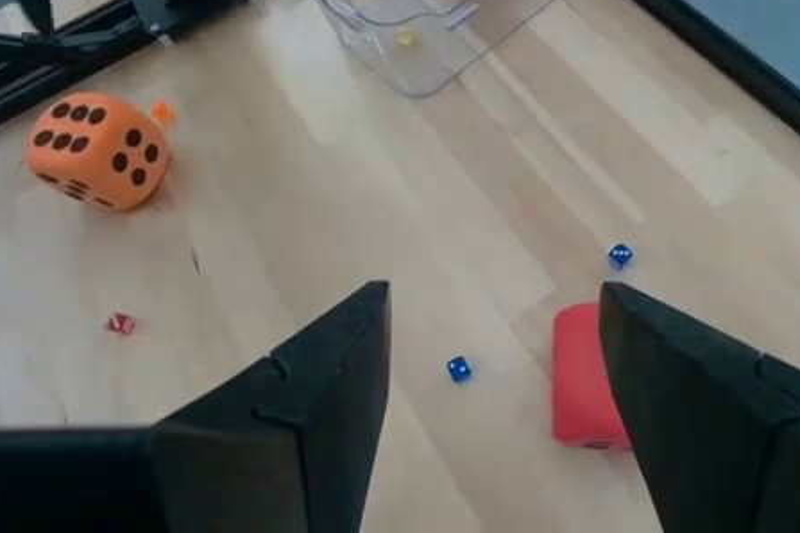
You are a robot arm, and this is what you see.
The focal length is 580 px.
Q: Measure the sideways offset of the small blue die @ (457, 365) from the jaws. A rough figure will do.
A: 4 mm left
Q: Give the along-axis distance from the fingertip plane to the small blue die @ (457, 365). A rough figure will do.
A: 257 mm
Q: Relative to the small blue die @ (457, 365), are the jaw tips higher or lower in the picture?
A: higher
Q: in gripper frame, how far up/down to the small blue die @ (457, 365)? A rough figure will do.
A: 198 mm down
